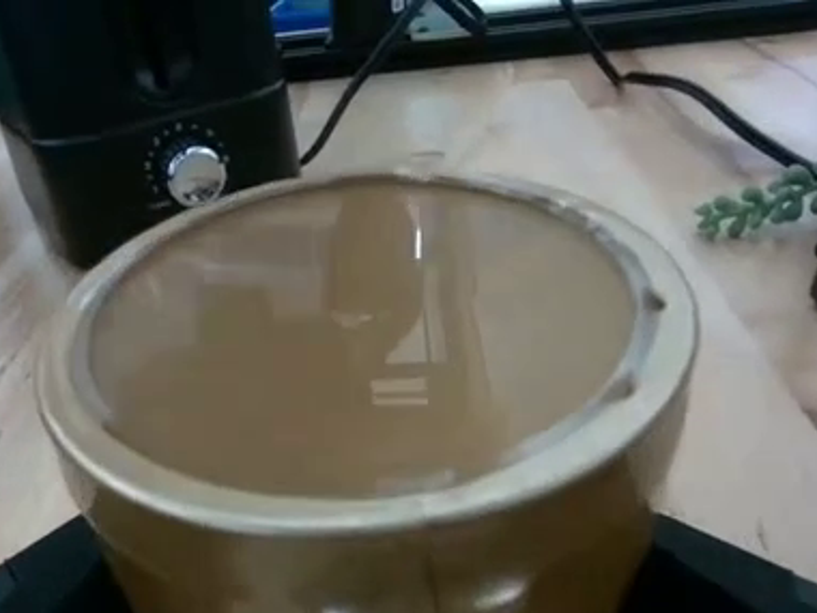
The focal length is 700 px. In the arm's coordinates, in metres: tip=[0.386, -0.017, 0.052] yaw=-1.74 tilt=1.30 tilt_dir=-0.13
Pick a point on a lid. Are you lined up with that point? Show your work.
Lid: at (373, 351)
Spot straight below the gripper: (378, 509)
Gap right in the image ~ 0.002 m
Gap up in the image ~ 0.011 m
Image right, in the arm's axes = (cos(yaw), sin(yaw)) = (cos(-1.74), sin(-1.74)) = (-0.168, -0.986)
Image up, in the arm's axes = (-sin(yaw), cos(yaw)) = (0.986, -0.168)
Move = gap right * image right + gap up * image up = 0.002 * (-0.168, -0.986) + 0.011 * (0.986, -0.168) = (0.011, -0.004) m
New position = tip + move = (0.386, -0.017) + (0.011, -0.004) = (0.397, -0.021) m
Distance to move = sqrt(0.011**2 + (-0.004)**2) = 0.012 m
Lined up (within 0.02 m)? 0.012 < 0.02, so yes
